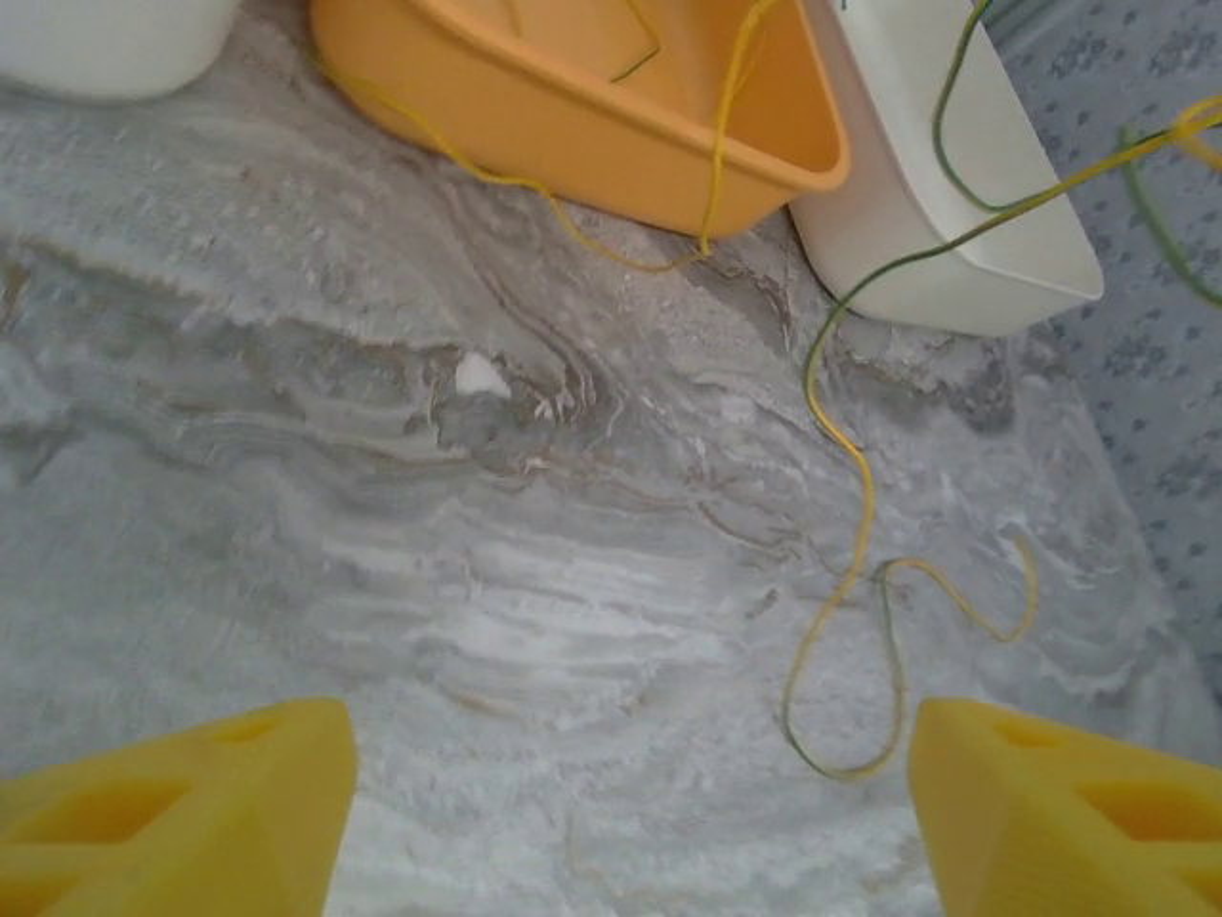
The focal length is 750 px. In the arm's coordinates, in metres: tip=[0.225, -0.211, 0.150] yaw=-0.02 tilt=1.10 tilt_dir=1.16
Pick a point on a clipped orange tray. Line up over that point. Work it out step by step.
Clipped orange tray: pixel (510, 77)
Going straight down, the gripper lands at: (311, 812)
Gap right in the picture ≈ -0.001 m
Gap up in the picture ≈ 0.215 m
Picture right, in the arm's axes = (cos(yaw), sin(yaw)) = (cos(-0.02), sin(-0.02)) = (1.000, -0.020)
Picture up, in the arm's axes = (-sin(yaw), cos(yaw)) = (0.020, 1.000)
Move = gap right × picture right + gap up × picture up = -0.001 × (1.000, -0.020) + 0.215 × (0.020, 1.000) = (0.003, 0.215) m
New position = tip + move = (0.225, -0.211) + (0.003, 0.215) = (0.228, 0.004) m
Length of the move = √(0.003² + 0.215²) = 0.215 m
Lined up to begin with (within 0.02 m)? 0.215 ≥ 0.02, so no
